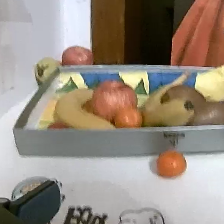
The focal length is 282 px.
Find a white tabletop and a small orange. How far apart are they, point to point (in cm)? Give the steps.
White tabletop: at (204, 205), depth ≈ 25.3 cm
Small orange: at (171, 164), depth ≈ 28.3 cm
Difference across the image ≈ 4.7 cm
Depth difference = 28.3 - 25.3 = 3.0 cm
Distance = √(difference across the image² + depth difference²) = √(4.7² + 3.0²) = 5.6 cm
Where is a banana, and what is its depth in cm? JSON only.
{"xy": [78, 114], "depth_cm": 34.9}
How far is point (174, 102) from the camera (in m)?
0.291
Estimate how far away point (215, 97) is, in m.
0.489
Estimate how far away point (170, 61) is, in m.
0.852
